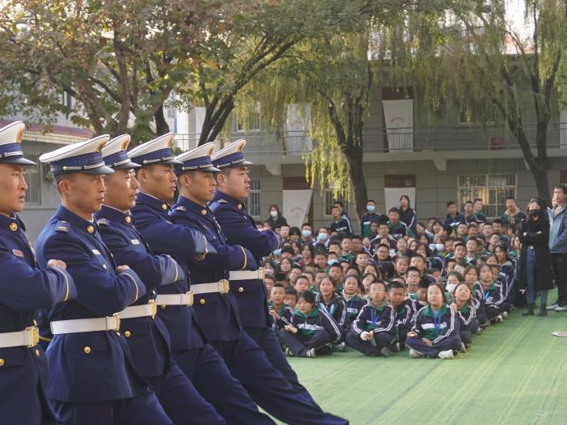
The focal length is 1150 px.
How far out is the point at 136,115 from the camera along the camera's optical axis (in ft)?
71.5

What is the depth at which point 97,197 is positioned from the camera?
4.61 meters

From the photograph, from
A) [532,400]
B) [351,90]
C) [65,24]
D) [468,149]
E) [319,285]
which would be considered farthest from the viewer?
[468,149]

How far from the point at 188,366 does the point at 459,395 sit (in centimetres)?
424

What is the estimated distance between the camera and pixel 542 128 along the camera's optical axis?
34.4m

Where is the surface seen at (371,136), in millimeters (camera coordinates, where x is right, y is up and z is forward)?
(3005, 2604, 39954)

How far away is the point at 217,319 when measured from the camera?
6090 millimetres

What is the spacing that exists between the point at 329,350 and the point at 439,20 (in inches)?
742

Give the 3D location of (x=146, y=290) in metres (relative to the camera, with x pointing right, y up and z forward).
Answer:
(-0.58, -0.33, 4.88)

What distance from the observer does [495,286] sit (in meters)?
14.6

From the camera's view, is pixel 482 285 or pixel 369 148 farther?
pixel 369 148

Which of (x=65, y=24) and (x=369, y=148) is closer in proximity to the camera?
(x=65, y=24)

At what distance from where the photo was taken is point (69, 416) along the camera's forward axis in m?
4.45

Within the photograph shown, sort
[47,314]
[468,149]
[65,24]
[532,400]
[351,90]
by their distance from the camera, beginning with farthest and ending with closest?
[468,149], [351,90], [65,24], [532,400], [47,314]

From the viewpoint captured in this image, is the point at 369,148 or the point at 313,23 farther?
the point at 369,148

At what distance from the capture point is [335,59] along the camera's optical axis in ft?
85.4

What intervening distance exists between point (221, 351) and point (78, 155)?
1.96 m

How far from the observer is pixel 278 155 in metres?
40.2

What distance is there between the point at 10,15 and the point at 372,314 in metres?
12.2

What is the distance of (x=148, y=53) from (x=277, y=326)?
980 centimetres

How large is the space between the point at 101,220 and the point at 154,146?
2.97 feet

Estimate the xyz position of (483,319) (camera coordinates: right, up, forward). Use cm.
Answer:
(233, -126, 1366)

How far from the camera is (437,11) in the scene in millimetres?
25647
